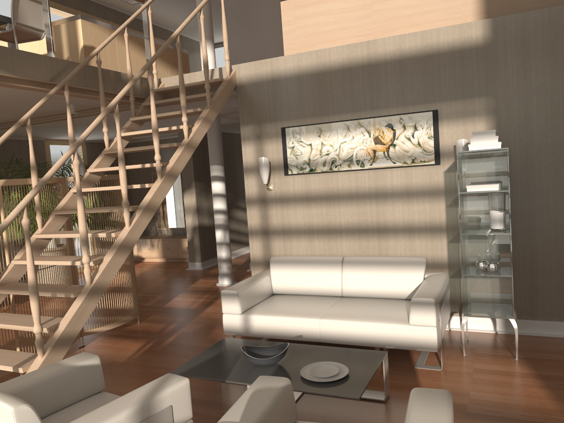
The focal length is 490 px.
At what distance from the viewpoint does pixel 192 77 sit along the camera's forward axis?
17.6 feet

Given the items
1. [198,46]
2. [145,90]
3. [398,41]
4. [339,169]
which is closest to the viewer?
[398,41]

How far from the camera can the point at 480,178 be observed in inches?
158

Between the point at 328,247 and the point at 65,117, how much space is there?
12.2ft

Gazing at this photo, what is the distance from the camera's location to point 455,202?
4.37m

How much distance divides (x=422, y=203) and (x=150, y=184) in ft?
7.93

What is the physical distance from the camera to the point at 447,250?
175 inches

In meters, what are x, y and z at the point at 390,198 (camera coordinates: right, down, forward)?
(1.02, -0.13, 4.60)

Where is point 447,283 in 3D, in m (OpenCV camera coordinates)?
(1.40, 0.61, 4.13)

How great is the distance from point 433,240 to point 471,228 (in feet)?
1.68

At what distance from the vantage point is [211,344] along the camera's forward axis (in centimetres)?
453

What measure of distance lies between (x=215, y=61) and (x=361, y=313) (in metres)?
4.42

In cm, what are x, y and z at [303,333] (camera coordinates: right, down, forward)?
(17, 97, 388)

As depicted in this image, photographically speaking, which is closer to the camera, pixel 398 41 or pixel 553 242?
pixel 553 242

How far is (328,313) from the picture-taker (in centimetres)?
391

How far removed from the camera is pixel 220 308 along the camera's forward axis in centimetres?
577

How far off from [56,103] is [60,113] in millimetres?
705

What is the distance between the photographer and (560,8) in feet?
12.8

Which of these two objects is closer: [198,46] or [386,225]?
[386,225]

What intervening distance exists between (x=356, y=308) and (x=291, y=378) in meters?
1.17

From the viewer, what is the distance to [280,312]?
403 cm

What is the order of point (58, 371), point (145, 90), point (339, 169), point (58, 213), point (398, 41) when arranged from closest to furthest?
point (58, 371)
point (58, 213)
point (398, 41)
point (339, 169)
point (145, 90)

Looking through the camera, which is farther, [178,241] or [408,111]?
[178,241]
